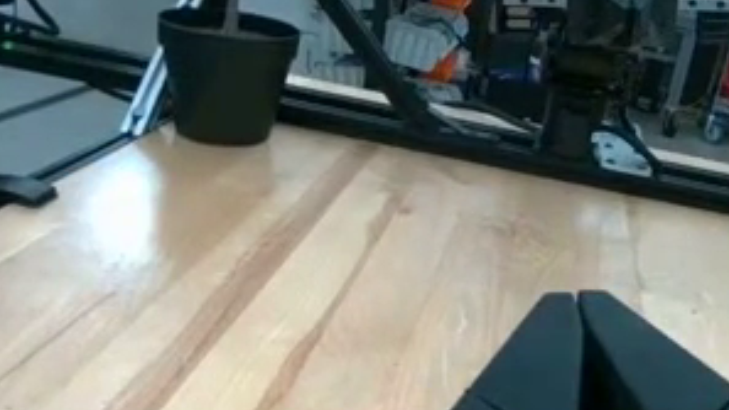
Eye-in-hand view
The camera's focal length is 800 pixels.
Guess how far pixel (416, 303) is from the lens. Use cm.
48.3 centimeters
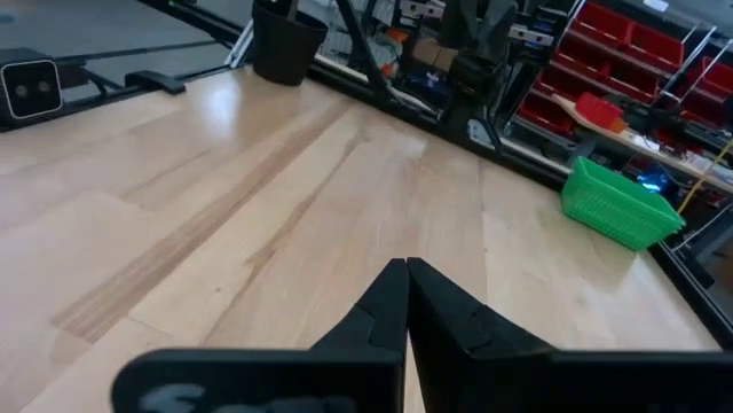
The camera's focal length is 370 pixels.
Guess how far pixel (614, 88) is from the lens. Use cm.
326.0 centimeters
